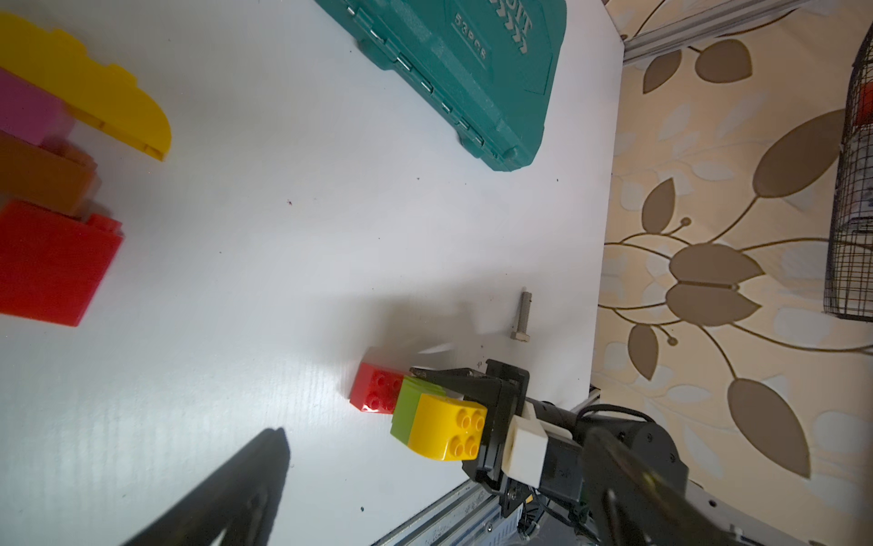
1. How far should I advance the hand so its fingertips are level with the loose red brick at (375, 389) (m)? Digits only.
0.116
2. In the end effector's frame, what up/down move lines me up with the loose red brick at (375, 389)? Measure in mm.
101 down
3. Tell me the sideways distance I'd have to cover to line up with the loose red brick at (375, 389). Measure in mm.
48 left
